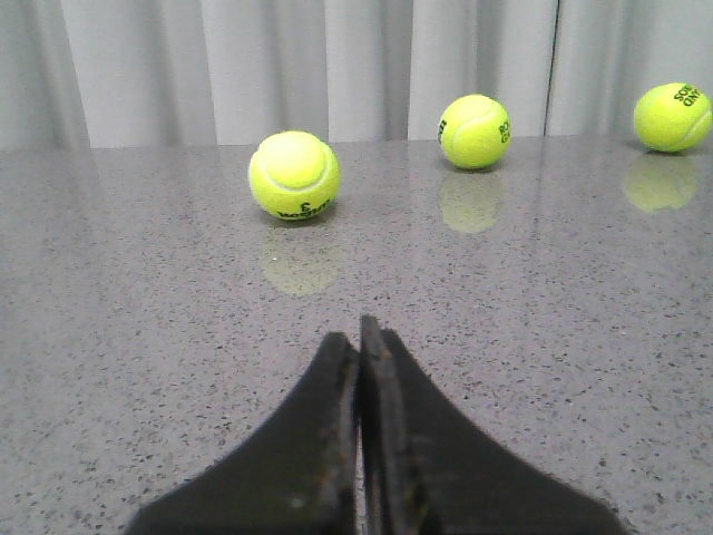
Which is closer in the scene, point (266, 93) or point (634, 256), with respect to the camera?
point (634, 256)

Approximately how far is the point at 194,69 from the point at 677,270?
0.534 m

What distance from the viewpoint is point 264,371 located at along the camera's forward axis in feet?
0.843

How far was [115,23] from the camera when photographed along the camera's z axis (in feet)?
2.009

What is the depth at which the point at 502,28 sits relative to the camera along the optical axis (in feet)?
1.984

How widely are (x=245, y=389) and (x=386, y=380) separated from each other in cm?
16.6

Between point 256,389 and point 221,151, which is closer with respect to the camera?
point 256,389

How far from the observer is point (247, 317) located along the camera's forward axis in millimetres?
304

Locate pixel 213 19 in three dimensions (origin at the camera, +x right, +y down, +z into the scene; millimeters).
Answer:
(-157, -244, 601)

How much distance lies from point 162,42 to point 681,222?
560mm

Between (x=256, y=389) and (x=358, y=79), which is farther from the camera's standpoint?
(x=358, y=79)

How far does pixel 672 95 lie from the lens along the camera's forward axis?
0.515m

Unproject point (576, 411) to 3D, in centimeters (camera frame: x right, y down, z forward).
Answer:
(8.8, 6.8, 22.2)

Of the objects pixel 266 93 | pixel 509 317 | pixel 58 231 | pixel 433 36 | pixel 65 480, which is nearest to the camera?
pixel 65 480

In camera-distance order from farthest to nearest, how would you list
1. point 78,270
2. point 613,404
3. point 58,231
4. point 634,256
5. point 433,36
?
point 433,36 > point 58,231 > point 78,270 > point 634,256 > point 613,404

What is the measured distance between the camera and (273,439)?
75mm

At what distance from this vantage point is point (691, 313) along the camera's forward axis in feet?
0.928

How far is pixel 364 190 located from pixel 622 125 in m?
0.360

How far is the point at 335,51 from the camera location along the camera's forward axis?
1.996 feet

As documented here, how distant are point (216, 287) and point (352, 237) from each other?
107 millimetres

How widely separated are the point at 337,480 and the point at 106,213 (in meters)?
0.471

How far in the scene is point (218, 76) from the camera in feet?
2.057

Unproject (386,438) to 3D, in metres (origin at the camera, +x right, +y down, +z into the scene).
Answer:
(0.004, 0.030, 0.084)
